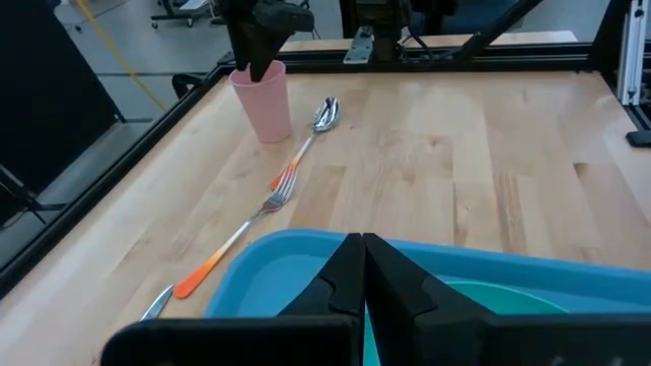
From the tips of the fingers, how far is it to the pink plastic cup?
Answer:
Something like 0.402 m.
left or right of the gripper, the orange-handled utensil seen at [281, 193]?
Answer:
Should be left.
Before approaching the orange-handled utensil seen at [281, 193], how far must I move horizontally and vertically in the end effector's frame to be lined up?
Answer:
Go 0.073 m left and 0.102 m down.
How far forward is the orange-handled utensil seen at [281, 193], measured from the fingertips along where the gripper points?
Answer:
Around 0.310 m to go.
